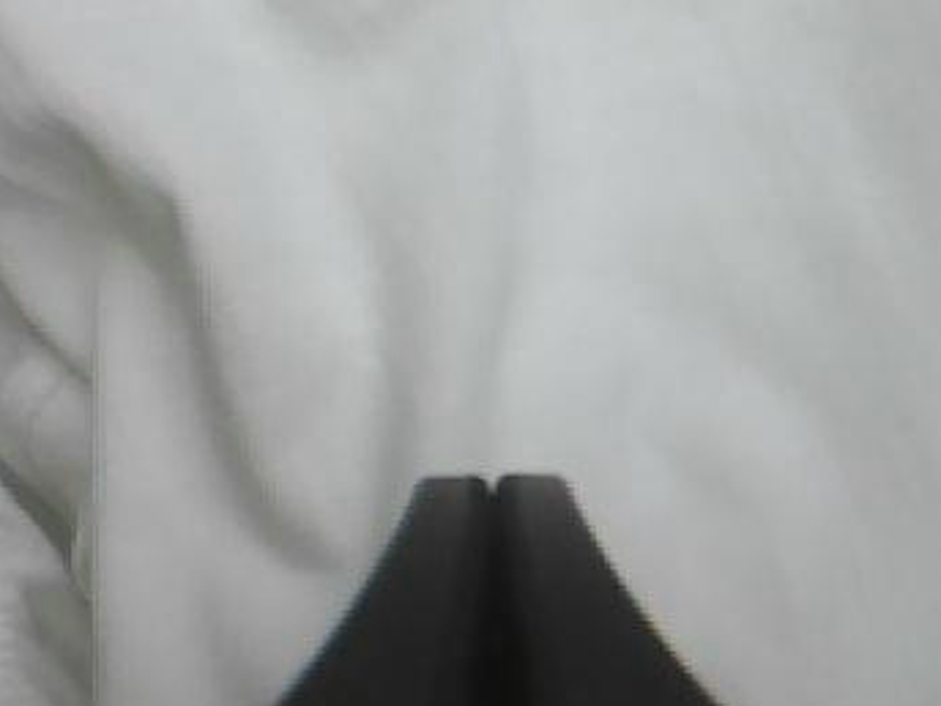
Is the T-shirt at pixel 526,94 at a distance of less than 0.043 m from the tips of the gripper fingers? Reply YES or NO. NO
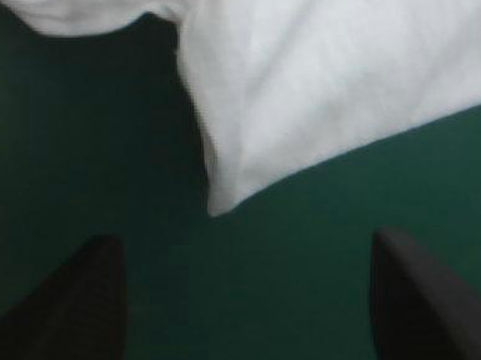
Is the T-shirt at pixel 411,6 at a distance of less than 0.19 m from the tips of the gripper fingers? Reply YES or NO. YES
